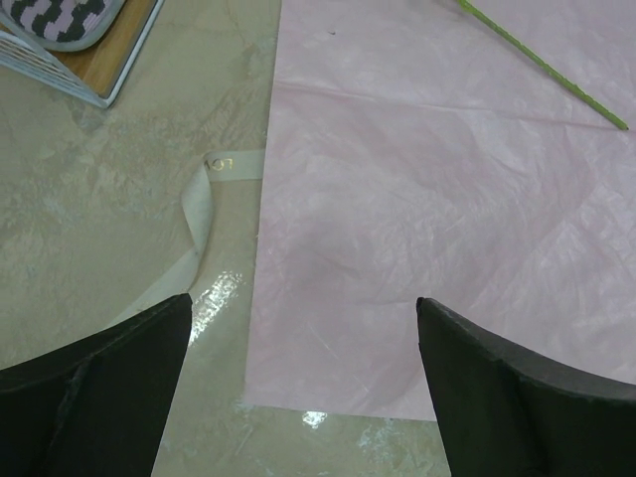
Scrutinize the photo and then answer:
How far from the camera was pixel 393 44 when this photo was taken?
0.34 m

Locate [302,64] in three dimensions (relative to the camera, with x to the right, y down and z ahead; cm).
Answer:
(-1.9, -15.2, 33.1)

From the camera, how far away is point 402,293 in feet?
1.07

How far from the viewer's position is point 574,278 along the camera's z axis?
13.31 inches

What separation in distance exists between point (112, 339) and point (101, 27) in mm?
300

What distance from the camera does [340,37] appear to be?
1.100 ft

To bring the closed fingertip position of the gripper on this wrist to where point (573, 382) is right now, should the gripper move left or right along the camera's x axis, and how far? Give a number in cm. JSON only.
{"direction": "right", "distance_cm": 5.5}

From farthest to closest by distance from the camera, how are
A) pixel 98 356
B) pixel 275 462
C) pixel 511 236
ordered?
pixel 511 236
pixel 275 462
pixel 98 356

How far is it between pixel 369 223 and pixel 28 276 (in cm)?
28.0

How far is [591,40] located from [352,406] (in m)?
0.39

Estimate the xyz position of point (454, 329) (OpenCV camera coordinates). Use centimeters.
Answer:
(3.7, 2.5, 10.9)

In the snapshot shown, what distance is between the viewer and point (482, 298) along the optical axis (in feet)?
1.08

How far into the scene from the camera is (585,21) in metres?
0.35

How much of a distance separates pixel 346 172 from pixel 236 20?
0.16m

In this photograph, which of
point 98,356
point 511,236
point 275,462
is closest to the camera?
point 98,356

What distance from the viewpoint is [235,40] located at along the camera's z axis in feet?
1.08

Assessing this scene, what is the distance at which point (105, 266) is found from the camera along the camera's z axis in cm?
31.3

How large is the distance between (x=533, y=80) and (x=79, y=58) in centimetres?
38.5

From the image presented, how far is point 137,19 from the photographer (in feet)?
1.02

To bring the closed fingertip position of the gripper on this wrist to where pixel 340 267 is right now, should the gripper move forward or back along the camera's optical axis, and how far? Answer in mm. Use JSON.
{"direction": "forward", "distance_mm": 174}

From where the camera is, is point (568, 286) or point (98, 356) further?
point (568, 286)

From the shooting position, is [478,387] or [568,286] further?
[568,286]

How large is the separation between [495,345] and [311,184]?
24.3 cm

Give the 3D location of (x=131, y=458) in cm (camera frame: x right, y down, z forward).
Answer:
(-5.1, 5.7, 10.1)

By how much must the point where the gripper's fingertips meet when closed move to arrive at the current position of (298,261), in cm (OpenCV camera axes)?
(-1.3, -0.8, 17.2)

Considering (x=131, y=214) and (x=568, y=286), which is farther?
(x=568, y=286)

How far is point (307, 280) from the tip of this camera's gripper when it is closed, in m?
0.17
